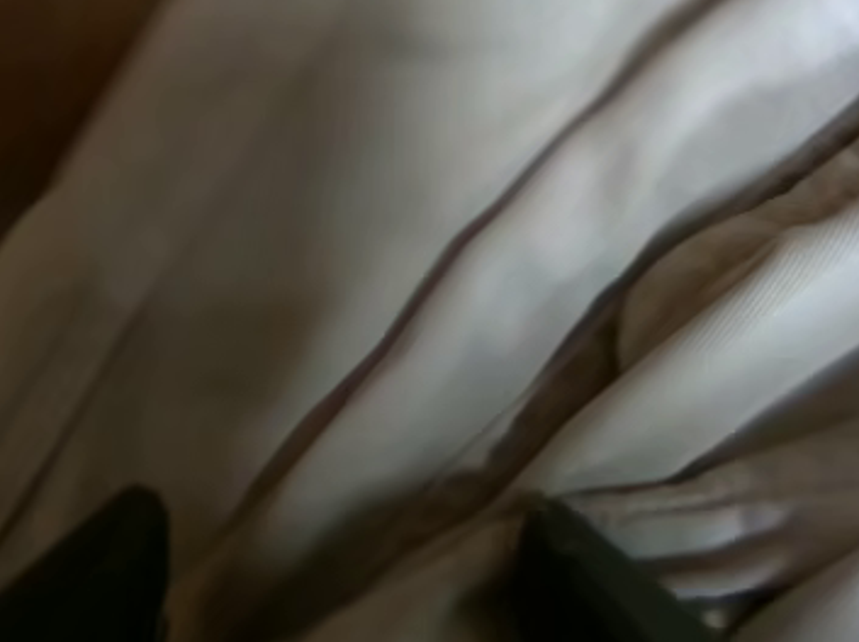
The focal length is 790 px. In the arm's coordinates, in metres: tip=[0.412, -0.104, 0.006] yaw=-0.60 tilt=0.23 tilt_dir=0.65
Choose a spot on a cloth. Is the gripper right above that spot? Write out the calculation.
Cloth: at (541, 176)
Where the gripper would land: (338, 518)
Offset right in the image ≈ 0.026 m
Offset up in the image ≈ 0.042 m
Image right, in the arm's axes = (cos(yaw), sin(yaw)) = (cos(-0.60), sin(-0.60)) = (0.825, -0.565)
Image up, in the arm's axes = (-sin(yaw), cos(yaw)) = (0.565, 0.825)
Move = offset right · image right + offset up · image up = 0.026 · (0.825, -0.565) + 0.042 · (0.565, 0.825) = (0.045, 0.020) m
Goal = tip + move = (0.412, -0.104) + (0.045, 0.020) = (0.457, -0.084) m
Length of the move = √(0.045² + 0.020²) = 0.049 m
Lined up (within 0.02 m)? 0.049 ≥ 0.02, so no
